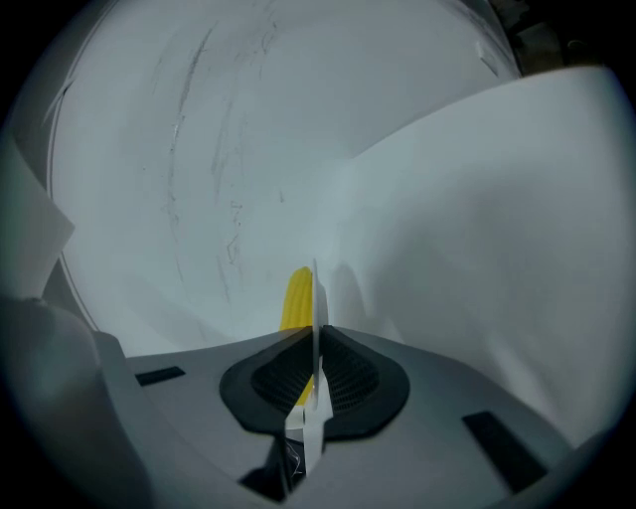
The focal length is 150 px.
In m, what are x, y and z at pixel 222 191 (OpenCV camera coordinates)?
(-0.160, -0.103, 0.214)

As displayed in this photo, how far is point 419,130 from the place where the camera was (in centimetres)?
8.2

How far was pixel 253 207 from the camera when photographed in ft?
0.755

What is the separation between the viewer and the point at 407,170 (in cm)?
10.0

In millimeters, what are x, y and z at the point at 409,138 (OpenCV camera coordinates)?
(75, -95, 94)

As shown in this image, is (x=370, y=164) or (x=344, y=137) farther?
(x=344, y=137)

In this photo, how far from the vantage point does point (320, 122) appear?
189 millimetres

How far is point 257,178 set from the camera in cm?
21.3

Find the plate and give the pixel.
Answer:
(315,307)

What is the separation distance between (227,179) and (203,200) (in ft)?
0.191

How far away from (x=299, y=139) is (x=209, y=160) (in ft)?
0.499

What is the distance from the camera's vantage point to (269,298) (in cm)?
30.2

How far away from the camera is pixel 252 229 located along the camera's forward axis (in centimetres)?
24.4

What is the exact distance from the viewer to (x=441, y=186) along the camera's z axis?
2.77 inches

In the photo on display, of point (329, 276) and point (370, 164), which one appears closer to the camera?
point (370, 164)

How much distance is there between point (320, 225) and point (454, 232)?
205 millimetres

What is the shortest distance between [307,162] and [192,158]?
20.0cm

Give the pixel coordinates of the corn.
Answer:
[296, 296]

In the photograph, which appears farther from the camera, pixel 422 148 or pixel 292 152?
pixel 292 152
